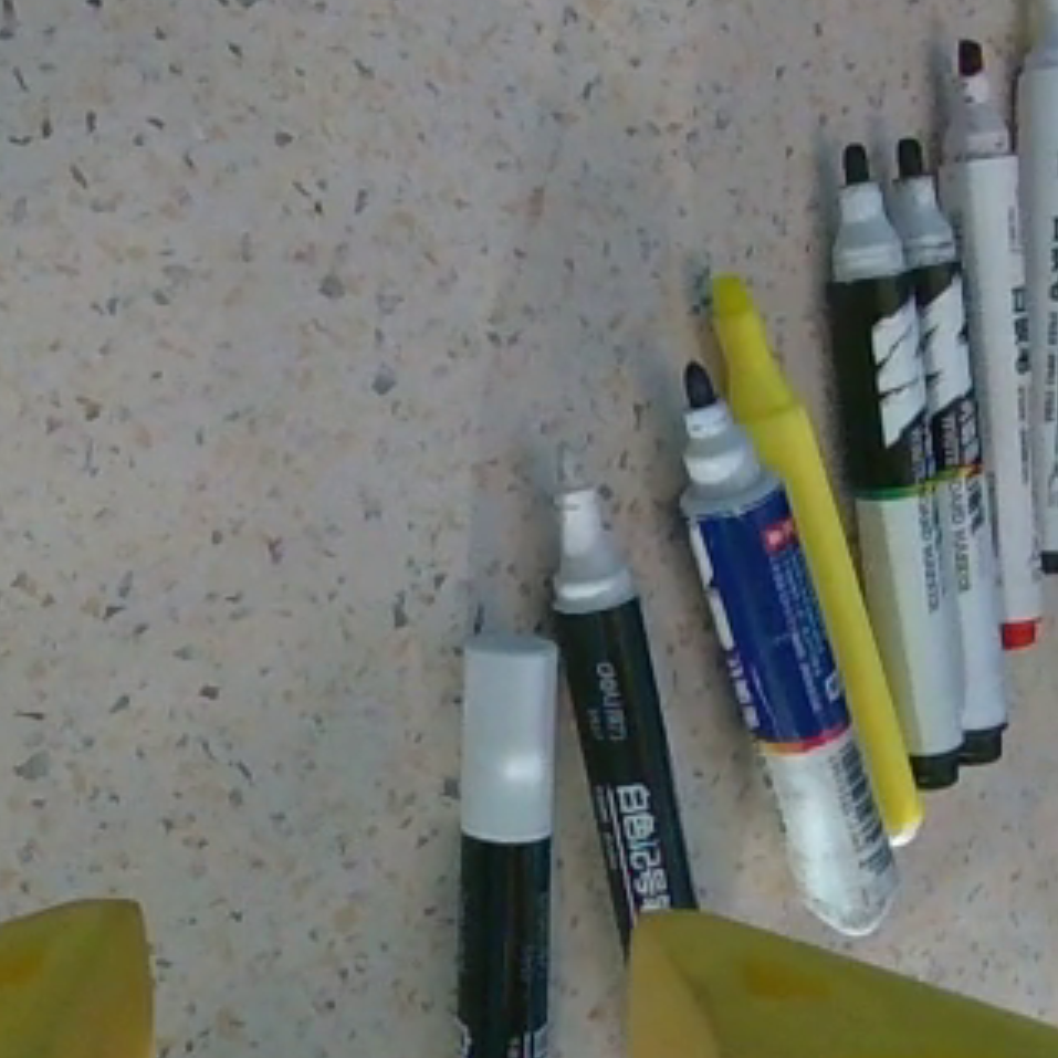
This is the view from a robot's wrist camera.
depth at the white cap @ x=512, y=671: 0.20 m
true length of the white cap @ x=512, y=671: 0.03 m
